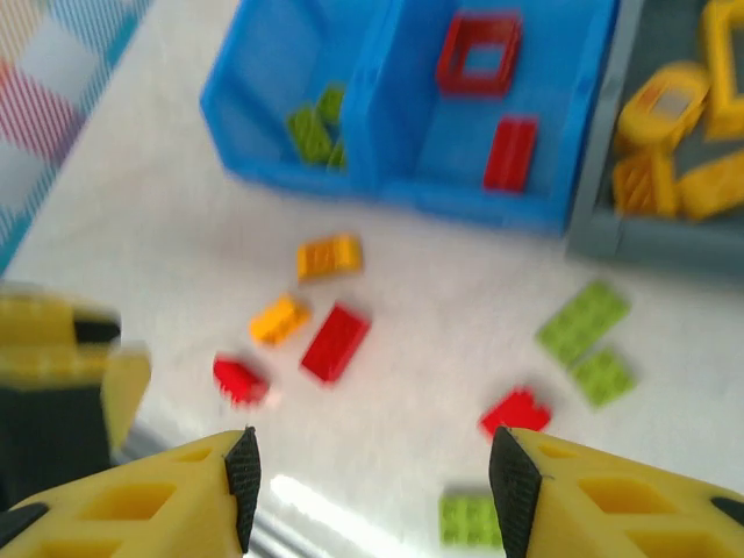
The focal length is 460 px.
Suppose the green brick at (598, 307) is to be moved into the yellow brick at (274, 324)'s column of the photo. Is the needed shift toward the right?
no
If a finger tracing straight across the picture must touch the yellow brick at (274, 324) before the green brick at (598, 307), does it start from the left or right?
left
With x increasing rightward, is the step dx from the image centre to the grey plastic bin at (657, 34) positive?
yes
